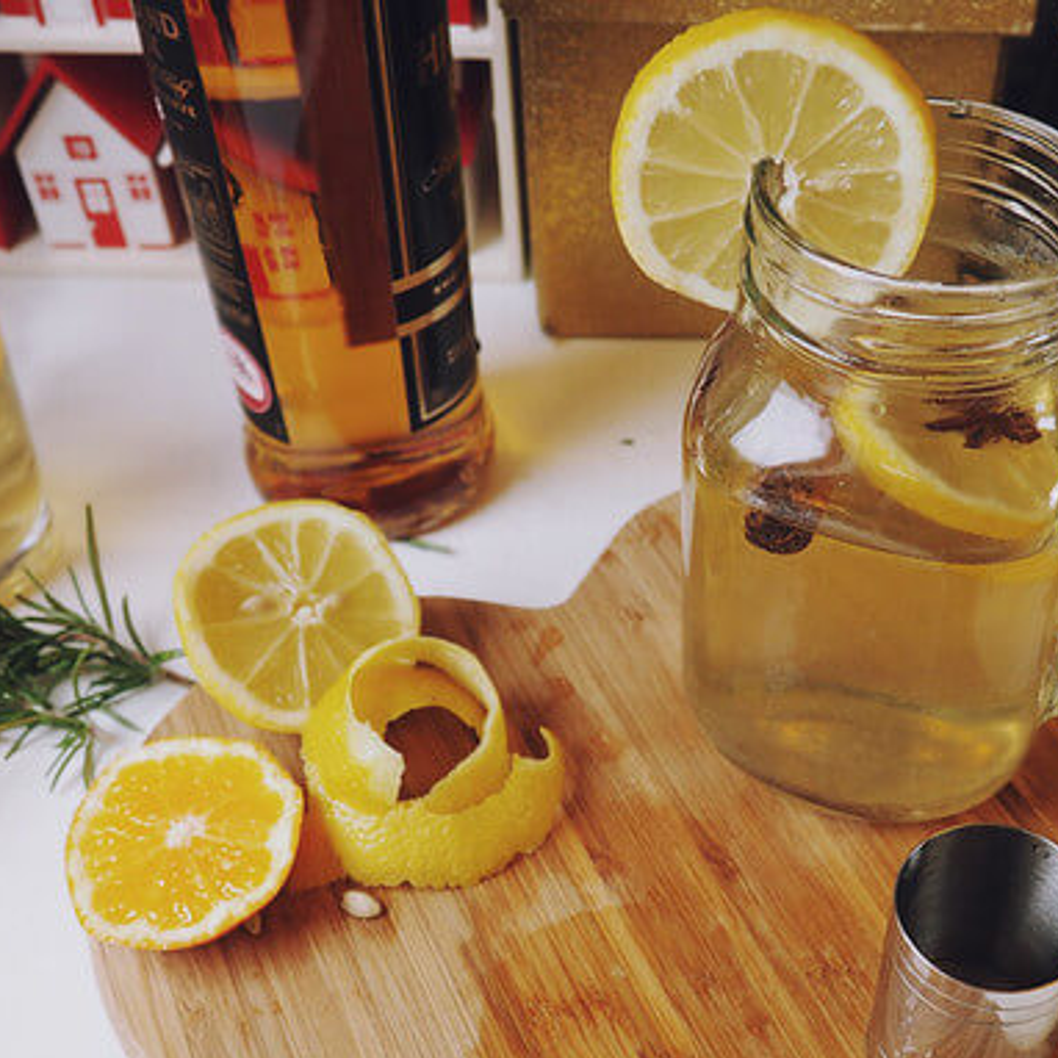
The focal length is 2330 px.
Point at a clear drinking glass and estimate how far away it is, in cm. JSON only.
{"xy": [934, 491], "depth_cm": 45.4}
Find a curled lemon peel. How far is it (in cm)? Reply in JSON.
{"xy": [455, 804], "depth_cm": 48.0}
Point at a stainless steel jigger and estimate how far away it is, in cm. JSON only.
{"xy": [979, 973], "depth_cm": 47.0}
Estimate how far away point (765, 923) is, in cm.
48.8
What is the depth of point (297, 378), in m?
0.540
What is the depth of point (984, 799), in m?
0.508
